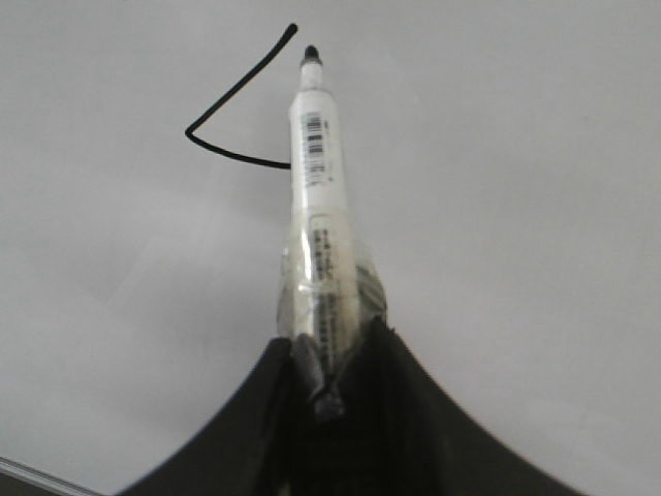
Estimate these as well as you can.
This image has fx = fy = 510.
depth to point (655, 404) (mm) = 235
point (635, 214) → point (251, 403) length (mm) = 181
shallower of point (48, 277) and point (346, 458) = point (346, 458)
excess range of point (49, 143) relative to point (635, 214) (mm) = 42
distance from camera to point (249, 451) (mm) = 71
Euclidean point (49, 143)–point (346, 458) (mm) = 224
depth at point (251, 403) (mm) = 85
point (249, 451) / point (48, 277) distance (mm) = 255
